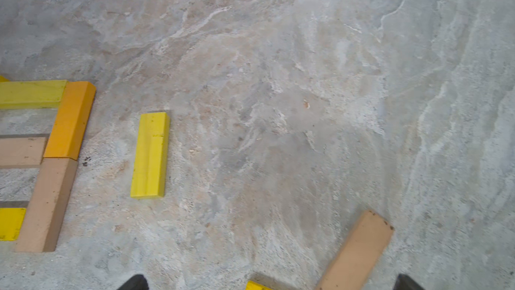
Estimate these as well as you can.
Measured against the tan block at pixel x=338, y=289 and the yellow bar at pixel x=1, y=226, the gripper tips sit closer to the tan block.
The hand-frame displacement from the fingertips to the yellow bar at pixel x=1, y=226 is 274 mm to the left, 97 mm down and 129 mm forward.
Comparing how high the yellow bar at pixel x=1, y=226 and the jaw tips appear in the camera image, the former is higher.
